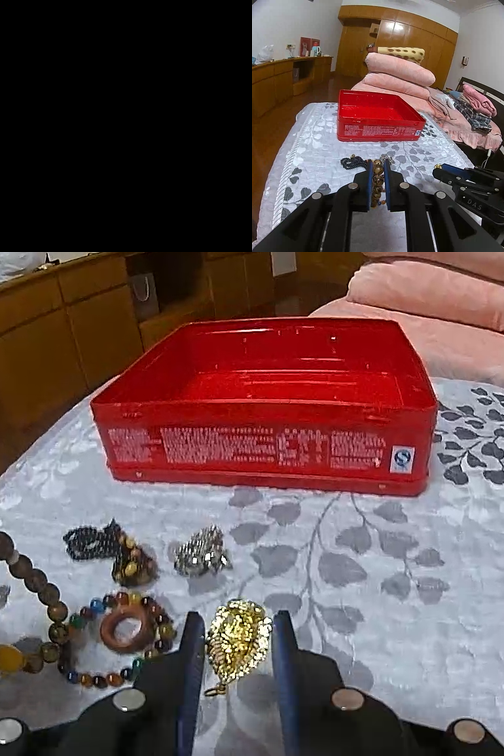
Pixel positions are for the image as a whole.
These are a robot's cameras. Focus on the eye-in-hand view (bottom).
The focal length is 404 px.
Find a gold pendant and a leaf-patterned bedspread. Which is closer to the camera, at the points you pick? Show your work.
Gold pendant: at (238, 635), depth ≈ 11.9 cm
Leaf-patterned bedspread: at (466, 596), depth ≈ 19.5 cm
Depths: 11.9 < 19.5
Answer: gold pendant
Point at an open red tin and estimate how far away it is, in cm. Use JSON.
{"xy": [269, 406], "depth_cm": 24.0}
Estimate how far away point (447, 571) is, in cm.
21.0
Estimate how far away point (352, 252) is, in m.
2.992
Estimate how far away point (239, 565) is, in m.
0.235
